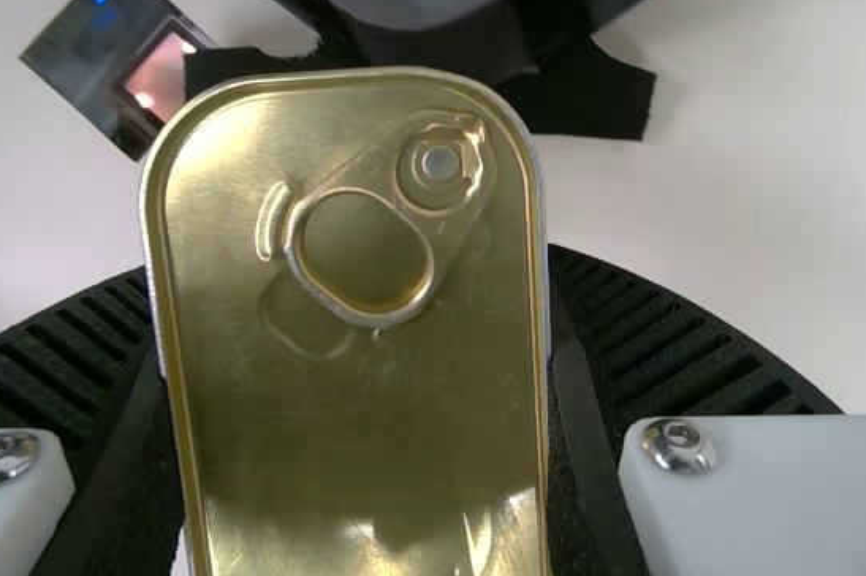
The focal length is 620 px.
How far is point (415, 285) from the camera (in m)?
0.085
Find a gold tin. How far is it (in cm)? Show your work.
Location: (345, 222)
Opposite edges: (158, 341), (544, 332)
Span in pixels = √((544 - 158)² + (341 - 332)²) = 386 px
Real span ≈ 5.3 cm
Depth = focal length × real span / span in pixels = 620 × 5.3 / 386 = 8.5 cm
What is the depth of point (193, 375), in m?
0.084
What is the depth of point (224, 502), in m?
0.086
